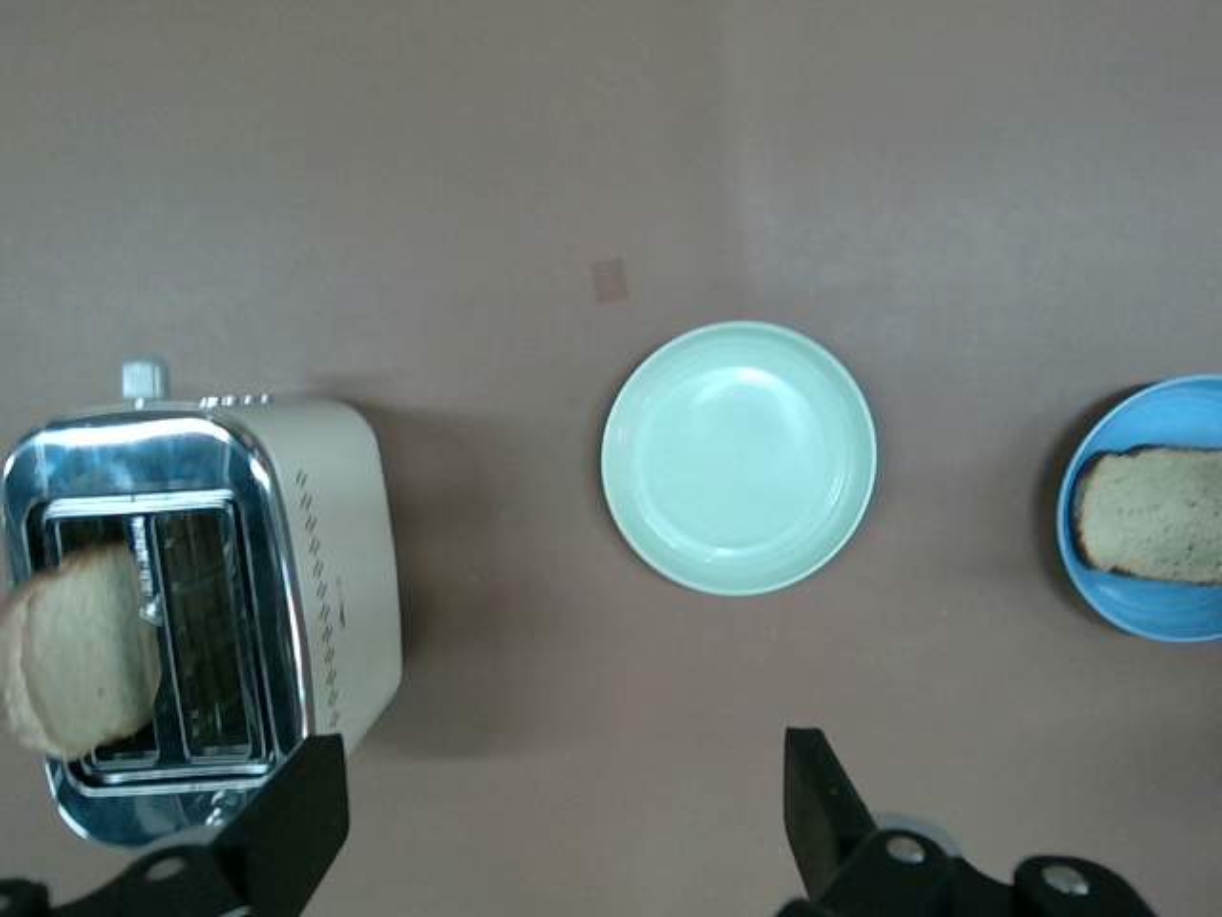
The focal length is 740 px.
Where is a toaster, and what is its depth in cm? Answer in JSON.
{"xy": [243, 501], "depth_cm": 38.4}
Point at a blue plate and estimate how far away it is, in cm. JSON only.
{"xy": [1177, 411], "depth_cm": 54.4}
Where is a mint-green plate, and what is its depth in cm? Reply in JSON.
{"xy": [739, 453], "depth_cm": 55.3}
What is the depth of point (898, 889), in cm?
9.5
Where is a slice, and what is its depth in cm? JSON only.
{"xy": [1148, 505], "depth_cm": 54.0}
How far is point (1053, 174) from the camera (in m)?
0.531
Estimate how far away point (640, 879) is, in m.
0.604
